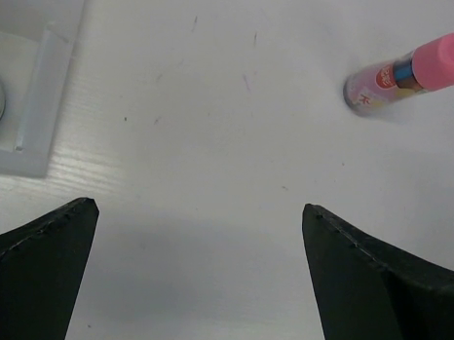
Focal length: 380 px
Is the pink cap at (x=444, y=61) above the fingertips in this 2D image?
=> Yes.
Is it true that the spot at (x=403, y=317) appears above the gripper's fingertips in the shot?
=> No.
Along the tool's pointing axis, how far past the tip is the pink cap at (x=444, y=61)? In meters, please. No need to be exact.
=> 0.18 m.
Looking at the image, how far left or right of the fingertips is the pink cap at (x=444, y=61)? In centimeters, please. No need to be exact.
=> Right: 19 cm.
